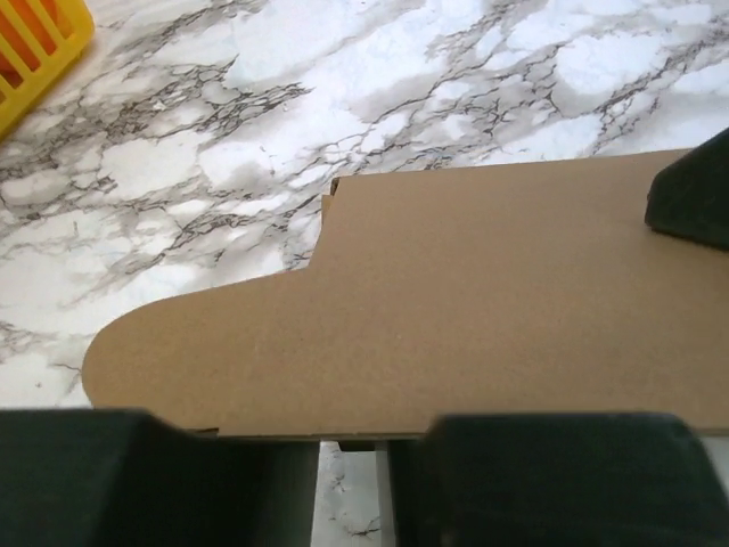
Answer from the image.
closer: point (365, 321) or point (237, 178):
Point (365, 321)
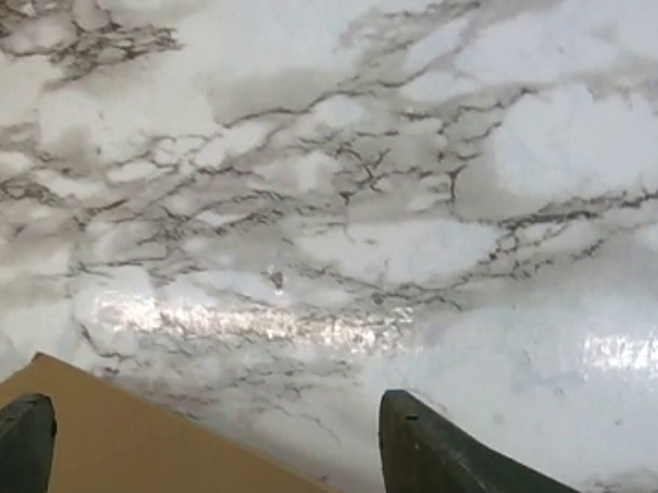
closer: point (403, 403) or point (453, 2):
Point (403, 403)
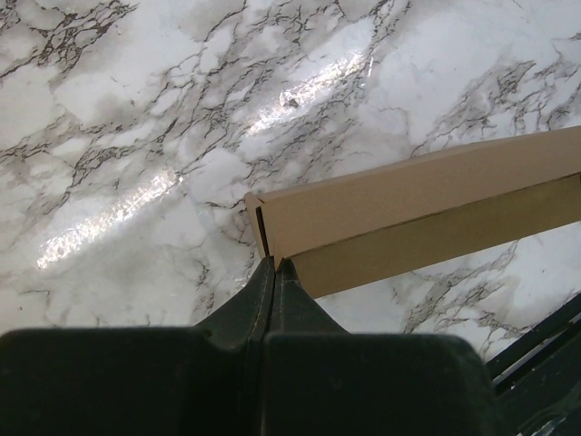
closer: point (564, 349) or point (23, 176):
Point (23, 176)
